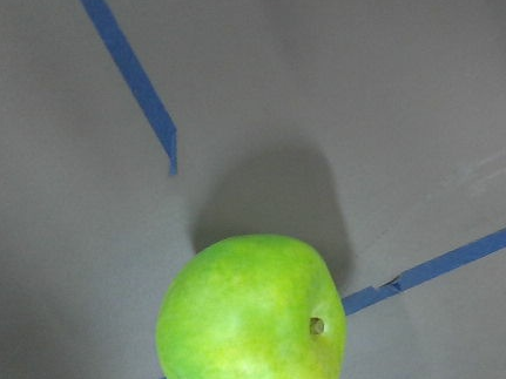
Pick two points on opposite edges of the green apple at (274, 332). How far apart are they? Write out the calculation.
Actual span ≈ 8.0 cm
Edges: (156, 332), (345, 332)
Span in pixels = 345 - 156 = 189 px
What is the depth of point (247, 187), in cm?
26.0
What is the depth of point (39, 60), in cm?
24.1
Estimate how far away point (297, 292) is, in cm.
21.6
